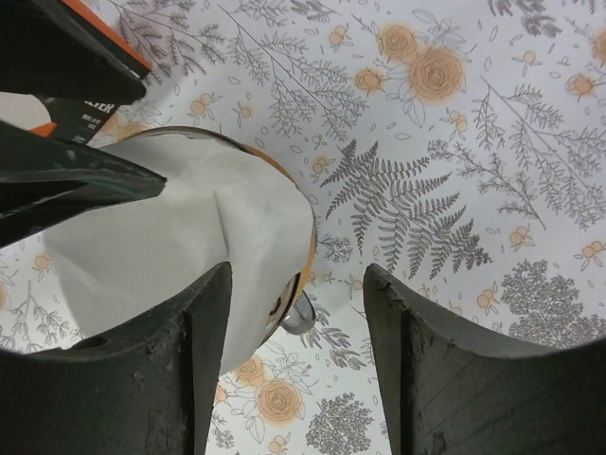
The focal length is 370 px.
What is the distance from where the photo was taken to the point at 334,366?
1.074ft

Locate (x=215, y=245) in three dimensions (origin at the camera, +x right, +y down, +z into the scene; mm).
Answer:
(-35, 7, 153)

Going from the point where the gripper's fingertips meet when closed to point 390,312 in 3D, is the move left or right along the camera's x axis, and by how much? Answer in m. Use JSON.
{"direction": "right", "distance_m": 0.028}

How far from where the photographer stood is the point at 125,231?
16.0 centimetres

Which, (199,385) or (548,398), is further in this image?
(199,385)

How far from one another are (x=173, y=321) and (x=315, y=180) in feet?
0.794

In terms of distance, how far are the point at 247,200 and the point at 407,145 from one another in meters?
0.211

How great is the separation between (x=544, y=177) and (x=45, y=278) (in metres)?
0.449

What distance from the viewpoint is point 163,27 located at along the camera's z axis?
1.047 ft

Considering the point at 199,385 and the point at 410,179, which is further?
the point at 410,179

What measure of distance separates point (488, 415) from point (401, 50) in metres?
0.313

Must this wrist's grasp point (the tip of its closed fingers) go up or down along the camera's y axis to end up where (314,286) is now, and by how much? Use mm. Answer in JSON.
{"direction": "down", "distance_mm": 33}

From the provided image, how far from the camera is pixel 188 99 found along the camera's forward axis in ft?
1.055

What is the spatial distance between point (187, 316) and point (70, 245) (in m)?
0.096

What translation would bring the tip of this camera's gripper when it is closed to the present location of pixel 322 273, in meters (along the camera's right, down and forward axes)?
(0.020, 0.021, 0.174)

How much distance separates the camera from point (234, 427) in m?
0.336

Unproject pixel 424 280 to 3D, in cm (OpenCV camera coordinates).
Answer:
(10.6, 4.4, 31.8)

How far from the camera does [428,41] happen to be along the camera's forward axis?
0.307 metres

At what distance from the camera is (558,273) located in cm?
31.1

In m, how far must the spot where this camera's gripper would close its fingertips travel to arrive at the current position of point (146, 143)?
0.082

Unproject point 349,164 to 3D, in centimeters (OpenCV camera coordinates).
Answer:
(4.1, -5.5, 31.7)

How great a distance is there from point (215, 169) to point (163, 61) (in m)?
0.227

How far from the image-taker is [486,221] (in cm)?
31.2

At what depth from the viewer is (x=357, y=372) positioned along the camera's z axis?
1.071 feet

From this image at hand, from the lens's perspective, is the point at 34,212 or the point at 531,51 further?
the point at 531,51

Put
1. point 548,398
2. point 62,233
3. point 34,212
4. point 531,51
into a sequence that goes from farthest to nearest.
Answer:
point 531,51
point 62,233
point 34,212
point 548,398

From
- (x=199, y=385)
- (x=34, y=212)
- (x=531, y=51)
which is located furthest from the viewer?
(x=531, y=51)
